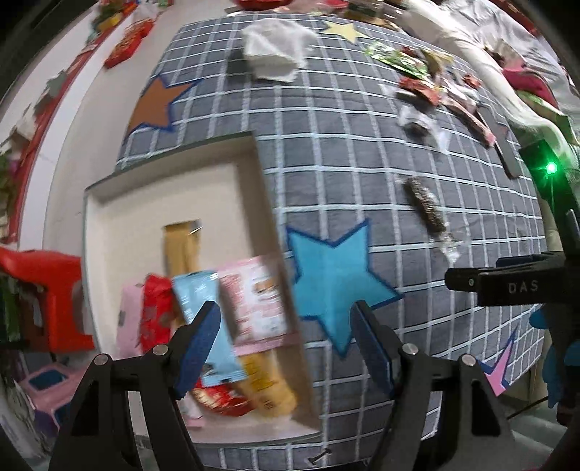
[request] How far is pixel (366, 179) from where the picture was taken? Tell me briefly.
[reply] About 22.0 centimetres.
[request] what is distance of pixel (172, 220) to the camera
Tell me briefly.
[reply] About 20.6 centimetres from the camera.
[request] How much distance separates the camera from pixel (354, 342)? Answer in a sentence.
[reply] It's roughly 19.5 centimetres from the lens.
